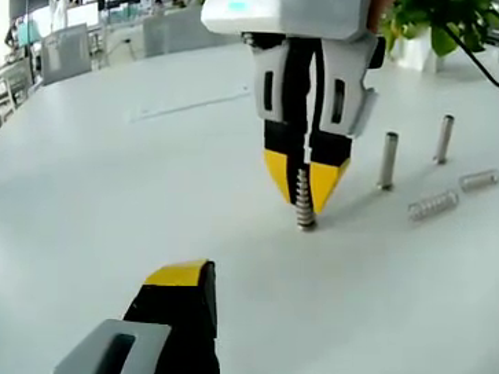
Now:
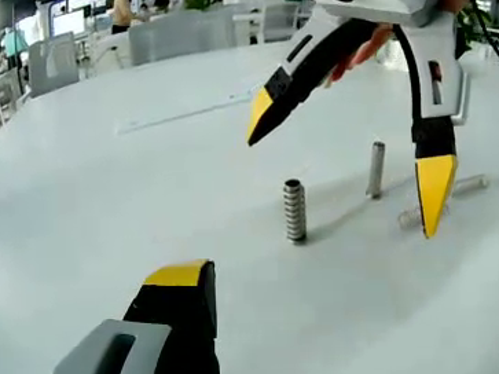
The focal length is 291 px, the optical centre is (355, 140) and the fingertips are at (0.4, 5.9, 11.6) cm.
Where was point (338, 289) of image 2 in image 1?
[345, 278]
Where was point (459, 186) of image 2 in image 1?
[470, 180]
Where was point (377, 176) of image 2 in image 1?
[388, 167]
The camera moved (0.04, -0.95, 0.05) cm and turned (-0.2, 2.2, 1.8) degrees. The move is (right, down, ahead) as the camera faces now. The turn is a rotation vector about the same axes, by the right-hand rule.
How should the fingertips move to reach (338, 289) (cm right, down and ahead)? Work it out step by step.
Match in image 1: (345, 278)
Lens distortion: too large to triangulate
Estimated depth ~ 19.0 cm
Right of the camera ~ -1.2 cm
Down from the camera ~ 10.8 cm
Offset = (right, down, depth) - fingertips = (-1.2, 10.8, 19.0) - (0.4, 5.9, 11.6) = (-1.6, 4.9, 7.4) cm
Would closing now pinch that exact spot? no
